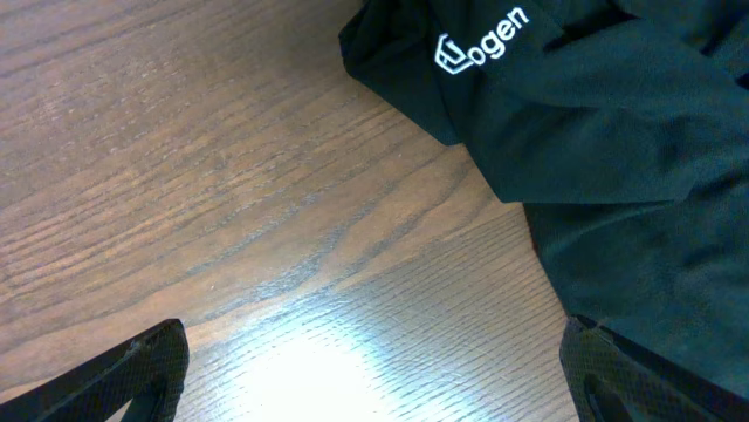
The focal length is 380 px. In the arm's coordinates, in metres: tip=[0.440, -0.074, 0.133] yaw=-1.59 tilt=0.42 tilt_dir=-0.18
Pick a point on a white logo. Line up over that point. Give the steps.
White logo: at (444, 56)
Where the gripper would land: (355, 263)
Error right in the picture ≈ 0.045 m
Error up in the picture ≈ 0.115 m
Picture right, in the arm's axes = (cos(yaw), sin(yaw)) = (cos(-1.59), sin(-1.59)) = (-0.019, -1.000)
Picture up, in the arm's axes = (-sin(yaw), cos(yaw)) = (1.000, -0.019)
Move = error right · picture right + error up · picture up = 0.045 · (-0.019, -1.000) + 0.115 · (1.000, -0.019) = (0.114, -0.047) m
Goal = tip + move = (0.440, -0.074) + (0.114, -0.047) = (0.554, -0.121) m
Distance to move = √(0.114² + (-0.047)²) = 0.123 m
Lined up before moving (within 0.02 m)? 0.123 ≥ 0.02, so no
